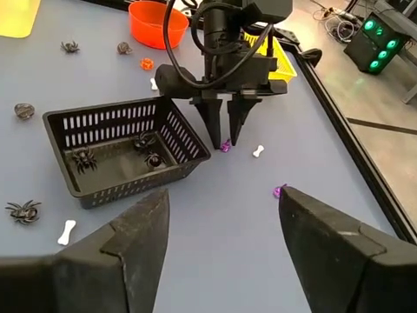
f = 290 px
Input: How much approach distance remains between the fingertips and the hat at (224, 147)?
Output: Approximately 30.0 centimetres.
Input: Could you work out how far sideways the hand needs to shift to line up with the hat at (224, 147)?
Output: 3.0 centimetres to the right.
